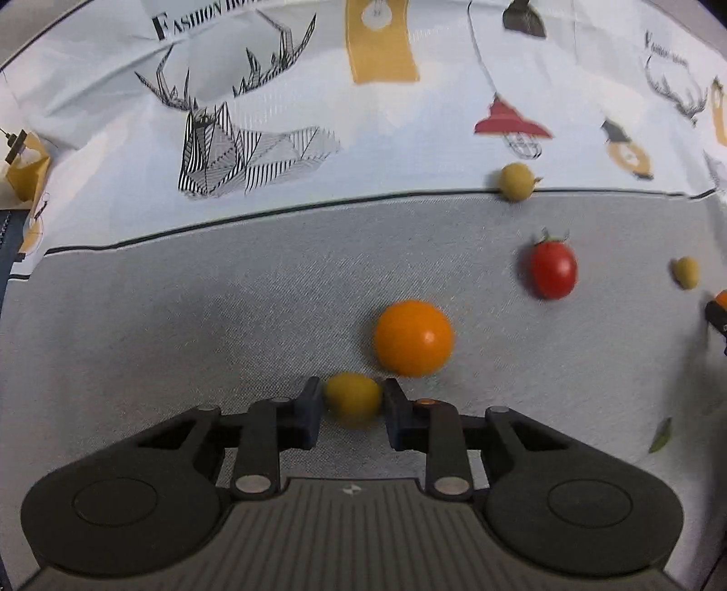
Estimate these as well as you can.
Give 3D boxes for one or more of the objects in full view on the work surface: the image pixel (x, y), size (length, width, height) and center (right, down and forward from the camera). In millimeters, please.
1. orange fruit: [412, 338]; [37, 35, 23]; [25, 23, 165] mm
2. red tomato: [554, 266]; [30, 27, 23]; [113, -15, 180] mm

